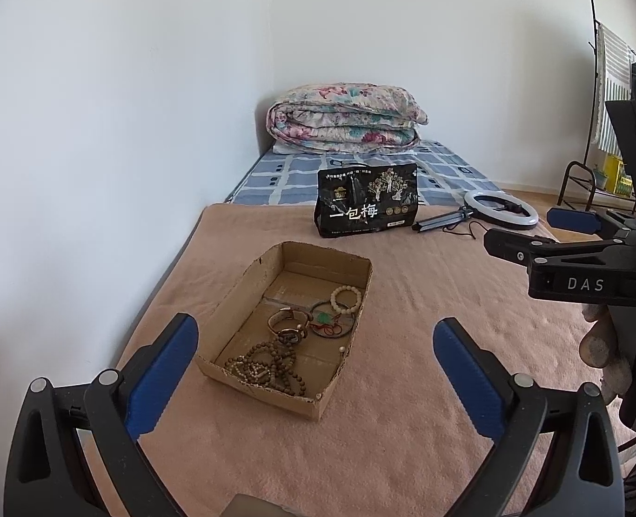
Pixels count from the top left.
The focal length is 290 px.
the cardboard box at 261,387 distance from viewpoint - 26.9cm
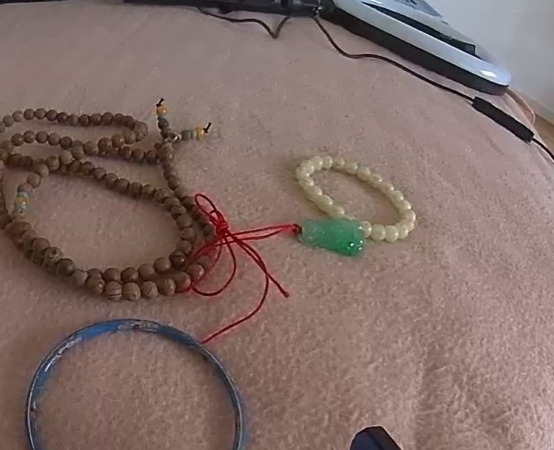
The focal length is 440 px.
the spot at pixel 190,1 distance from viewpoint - 41.0cm
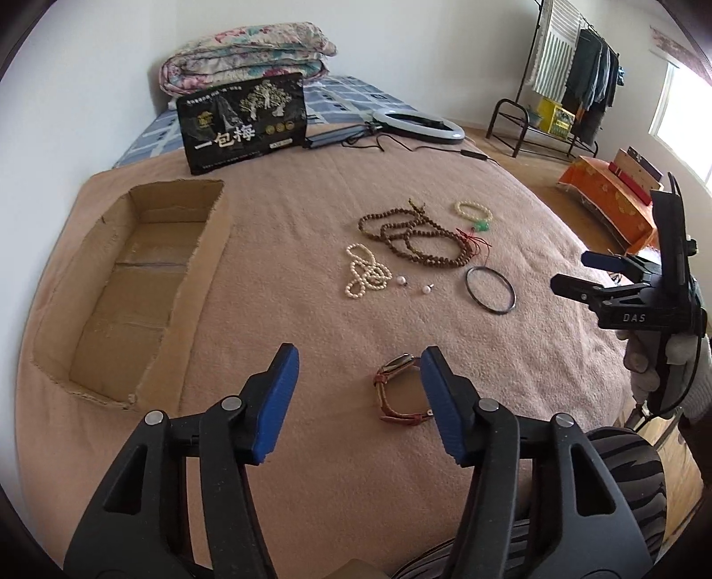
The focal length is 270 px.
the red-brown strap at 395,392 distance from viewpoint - 21.2cm
